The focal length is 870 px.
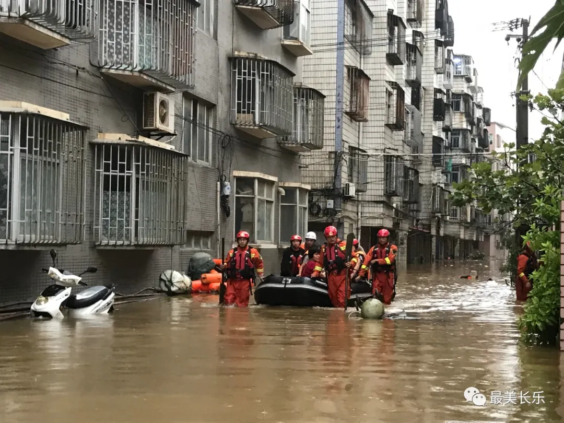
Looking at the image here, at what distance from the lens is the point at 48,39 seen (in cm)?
1488

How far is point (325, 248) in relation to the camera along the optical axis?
17734 mm

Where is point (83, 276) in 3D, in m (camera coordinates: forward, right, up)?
(17.36, -3.97, -1.30)

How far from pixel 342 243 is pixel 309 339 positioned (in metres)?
6.25

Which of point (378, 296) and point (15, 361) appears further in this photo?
point (378, 296)

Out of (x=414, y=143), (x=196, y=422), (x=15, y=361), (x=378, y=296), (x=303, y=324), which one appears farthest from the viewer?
(x=414, y=143)

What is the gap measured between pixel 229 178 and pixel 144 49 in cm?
722

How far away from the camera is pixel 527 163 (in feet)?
51.8

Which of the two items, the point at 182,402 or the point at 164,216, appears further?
the point at 164,216

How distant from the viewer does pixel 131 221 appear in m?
18.1

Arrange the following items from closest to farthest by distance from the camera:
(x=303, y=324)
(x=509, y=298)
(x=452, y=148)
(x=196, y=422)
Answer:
(x=196, y=422)
(x=303, y=324)
(x=509, y=298)
(x=452, y=148)

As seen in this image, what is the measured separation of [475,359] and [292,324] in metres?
4.67

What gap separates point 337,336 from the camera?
12328 mm

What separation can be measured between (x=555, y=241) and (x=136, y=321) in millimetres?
6854

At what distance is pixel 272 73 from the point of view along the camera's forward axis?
2530cm

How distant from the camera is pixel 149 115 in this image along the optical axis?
19328 mm

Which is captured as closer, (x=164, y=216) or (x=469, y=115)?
(x=164, y=216)

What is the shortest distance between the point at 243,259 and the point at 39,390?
9.62 metres

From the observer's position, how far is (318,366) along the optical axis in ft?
30.0

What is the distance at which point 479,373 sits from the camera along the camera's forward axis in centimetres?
891

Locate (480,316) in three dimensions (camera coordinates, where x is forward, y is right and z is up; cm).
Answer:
(1677, 383, -203)

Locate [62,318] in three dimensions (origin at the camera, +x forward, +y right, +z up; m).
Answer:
(14.30, -3.61, -1.76)

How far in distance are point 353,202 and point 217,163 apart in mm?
14896
